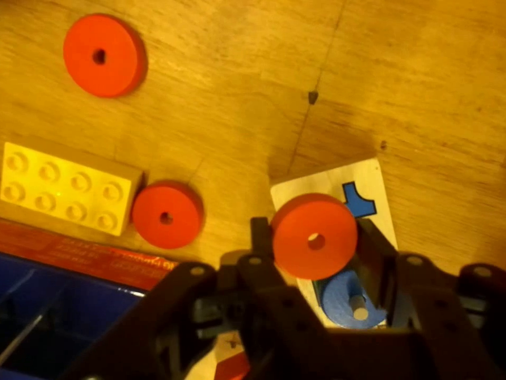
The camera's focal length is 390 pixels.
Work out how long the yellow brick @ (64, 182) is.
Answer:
63 mm
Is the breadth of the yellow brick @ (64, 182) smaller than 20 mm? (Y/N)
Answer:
N
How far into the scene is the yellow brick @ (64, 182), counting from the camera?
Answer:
190 mm
